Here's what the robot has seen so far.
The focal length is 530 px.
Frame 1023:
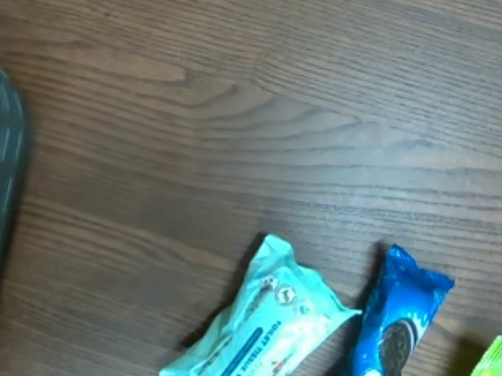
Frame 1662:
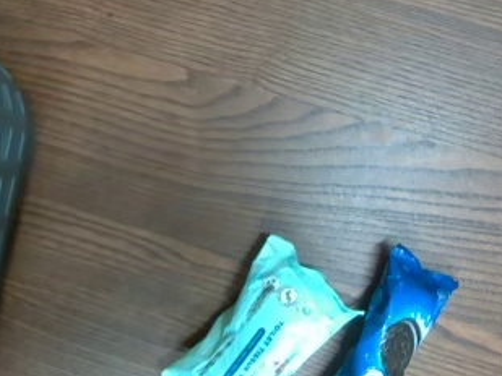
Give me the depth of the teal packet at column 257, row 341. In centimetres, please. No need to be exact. roughly 36 cm
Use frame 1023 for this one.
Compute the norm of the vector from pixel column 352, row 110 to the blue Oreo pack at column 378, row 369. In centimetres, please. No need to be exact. roughly 18 cm
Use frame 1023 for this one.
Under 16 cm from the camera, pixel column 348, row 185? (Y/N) N
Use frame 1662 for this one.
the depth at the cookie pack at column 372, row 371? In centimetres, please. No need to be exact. roughly 35 cm
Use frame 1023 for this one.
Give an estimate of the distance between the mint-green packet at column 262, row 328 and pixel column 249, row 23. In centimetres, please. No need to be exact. roughly 22 cm
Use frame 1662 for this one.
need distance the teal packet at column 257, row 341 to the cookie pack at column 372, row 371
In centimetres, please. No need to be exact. roughly 8 cm
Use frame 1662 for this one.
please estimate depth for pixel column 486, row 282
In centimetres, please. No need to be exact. roughly 39 cm
